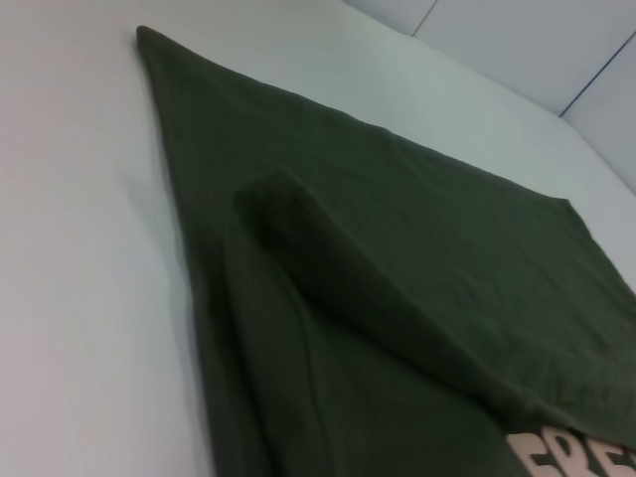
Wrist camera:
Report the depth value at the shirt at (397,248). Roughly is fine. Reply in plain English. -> The shirt at (397,248) is at a depth of 414 mm.
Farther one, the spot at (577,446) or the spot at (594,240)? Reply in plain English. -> Ranking the spot at (577,446) and the spot at (594,240) by depth, the farther comes out as the spot at (594,240).
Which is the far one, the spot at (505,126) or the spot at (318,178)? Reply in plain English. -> Of the pair the spot at (505,126) and the spot at (318,178), the one farther out is the spot at (505,126).
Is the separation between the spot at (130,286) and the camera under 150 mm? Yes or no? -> No.
